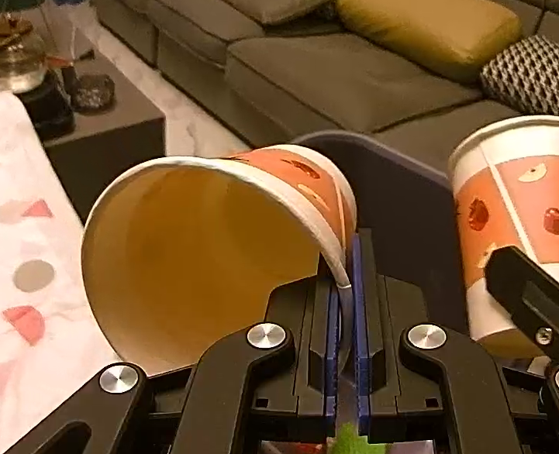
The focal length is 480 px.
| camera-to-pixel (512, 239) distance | 15.1 centimeters. |
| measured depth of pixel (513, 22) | 128.3 centimeters. |
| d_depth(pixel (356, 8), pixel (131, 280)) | 141.6 centimeters. |
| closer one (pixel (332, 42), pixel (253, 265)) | Pixel (253, 265). |
